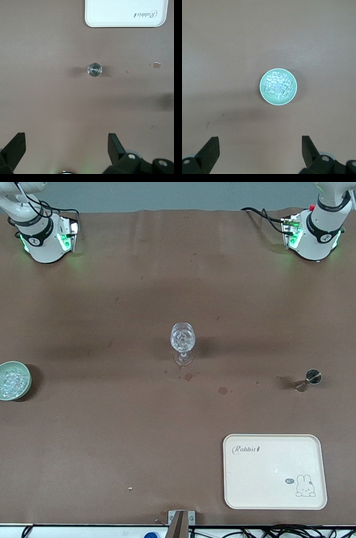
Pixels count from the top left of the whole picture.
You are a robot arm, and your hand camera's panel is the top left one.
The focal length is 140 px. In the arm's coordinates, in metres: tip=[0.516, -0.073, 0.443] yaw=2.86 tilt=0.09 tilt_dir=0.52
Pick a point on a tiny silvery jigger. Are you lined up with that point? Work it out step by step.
Tiny silvery jigger: pixel (94, 69)
Where the gripper would land: (79, 87)
Offset right in the image ≈ 0.059 m
Offset up in the image ≈ 0.076 m
Image right, in the arm's axes = (cos(yaw), sin(yaw)) = (cos(2.86), sin(2.86)) = (-0.961, 0.278)
Image up, in the arm's axes = (-sin(yaw), cos(yaw)) = (-0.278, -0.961)
Move = offset right × image right + offset up × image up = 0.059 × (-0.961, 0.278) + 0.076 × (-0.278, -0.961) = (-0.078, -0.057) m
Target = tip + move = (0.516, -0.073) + (-0.078, -0.057) = (0.438, -0.130) m
Length of the move = √((-0.078)² + (-0.057)²) = 0.097 m
Lined up (within 0.02 m)? 0.097 ≥ 0.02, so no
